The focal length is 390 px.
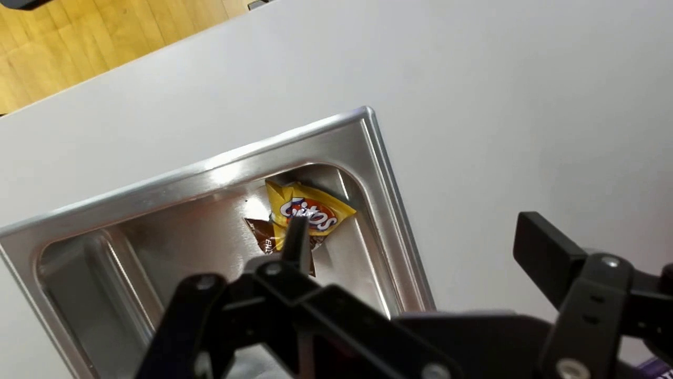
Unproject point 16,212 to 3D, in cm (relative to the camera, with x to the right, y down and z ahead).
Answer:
(-37.1, 2.5, 44.5)

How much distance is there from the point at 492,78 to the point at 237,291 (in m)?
0.293

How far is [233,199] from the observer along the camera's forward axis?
481mm

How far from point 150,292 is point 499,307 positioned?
1.543 ft

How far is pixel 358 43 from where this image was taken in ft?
1.098

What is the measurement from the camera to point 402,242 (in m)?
0.385

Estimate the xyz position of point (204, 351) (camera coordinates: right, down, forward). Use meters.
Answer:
(-0.030, 0.035, 0.085)

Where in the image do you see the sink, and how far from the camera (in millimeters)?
[245,152], 380 millimeters

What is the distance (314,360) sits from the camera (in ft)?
0.330

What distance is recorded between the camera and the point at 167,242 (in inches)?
20.75

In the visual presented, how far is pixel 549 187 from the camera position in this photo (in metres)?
0.347

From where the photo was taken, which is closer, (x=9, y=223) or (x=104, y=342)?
(x=9, y=223)

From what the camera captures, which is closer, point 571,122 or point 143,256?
point 571,122

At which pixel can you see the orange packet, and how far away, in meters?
[323,202], 0.434 meters

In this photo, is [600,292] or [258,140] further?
[258,140]

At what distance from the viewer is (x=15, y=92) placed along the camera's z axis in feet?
4.540

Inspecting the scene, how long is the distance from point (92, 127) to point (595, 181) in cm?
48.8

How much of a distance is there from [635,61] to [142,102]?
437mm

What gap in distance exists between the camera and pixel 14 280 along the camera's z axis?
0.460 metres
